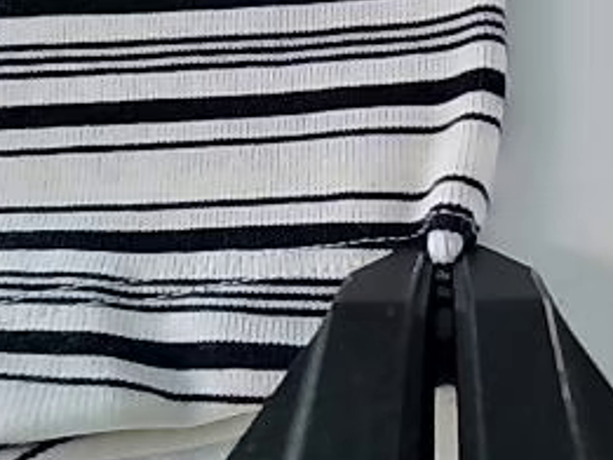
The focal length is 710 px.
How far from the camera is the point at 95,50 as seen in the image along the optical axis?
0.131m

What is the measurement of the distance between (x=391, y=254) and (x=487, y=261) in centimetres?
1.7

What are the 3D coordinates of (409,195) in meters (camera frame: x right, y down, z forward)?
(0.015, -0.005, 0.107)

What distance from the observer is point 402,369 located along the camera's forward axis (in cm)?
6.8

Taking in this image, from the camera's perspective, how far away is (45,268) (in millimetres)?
116

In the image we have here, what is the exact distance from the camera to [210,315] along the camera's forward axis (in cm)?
10.6

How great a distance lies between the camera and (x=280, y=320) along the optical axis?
104 mm

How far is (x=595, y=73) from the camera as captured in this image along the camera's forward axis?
0.108m

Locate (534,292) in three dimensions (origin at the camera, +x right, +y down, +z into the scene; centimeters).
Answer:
(3.4, 0.9, 10.3)

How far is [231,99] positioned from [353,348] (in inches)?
2.51

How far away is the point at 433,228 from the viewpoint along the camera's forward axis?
0.341 feet

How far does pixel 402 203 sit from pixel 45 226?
0.056 m

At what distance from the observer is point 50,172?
0.126 metres

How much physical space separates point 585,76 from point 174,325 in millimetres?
73

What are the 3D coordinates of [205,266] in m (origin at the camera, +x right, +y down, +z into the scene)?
(-0.014, 0.005, 0.110)

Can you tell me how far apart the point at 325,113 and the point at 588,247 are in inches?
1.83

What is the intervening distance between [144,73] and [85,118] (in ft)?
0.039

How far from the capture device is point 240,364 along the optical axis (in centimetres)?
10.2
